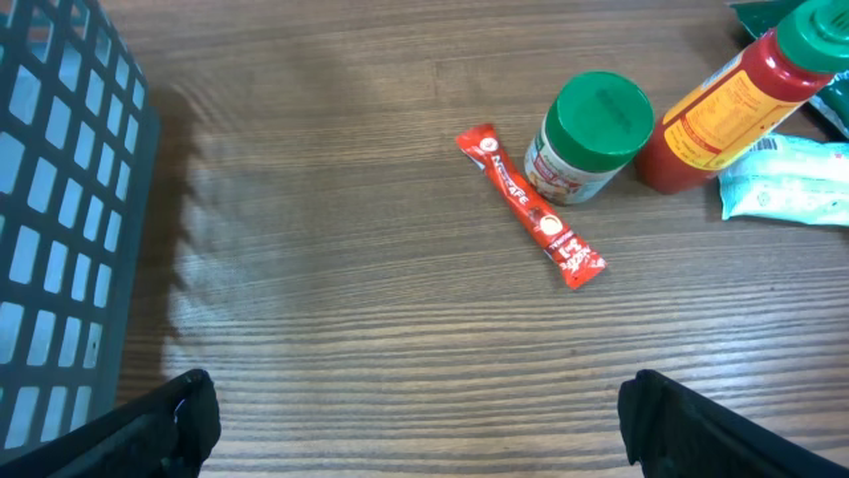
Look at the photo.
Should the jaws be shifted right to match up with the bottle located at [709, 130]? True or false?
True
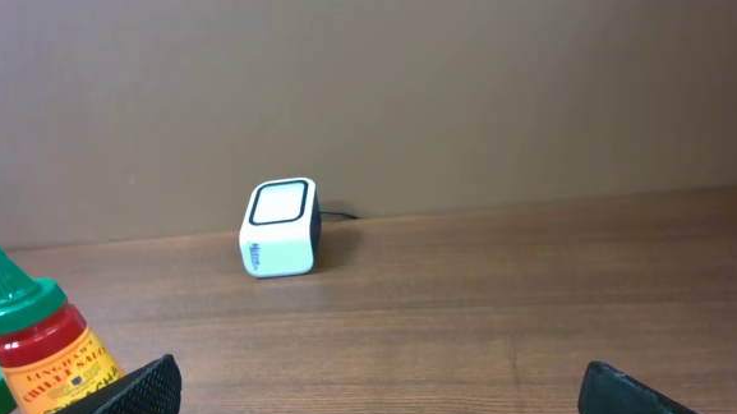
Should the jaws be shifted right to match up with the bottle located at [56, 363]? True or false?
False
